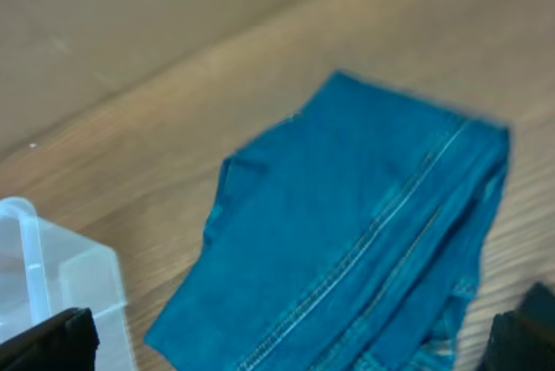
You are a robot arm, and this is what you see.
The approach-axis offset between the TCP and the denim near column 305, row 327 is 18 cm.
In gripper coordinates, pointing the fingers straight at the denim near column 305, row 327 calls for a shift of 1 cm to the right and 17 cm down.
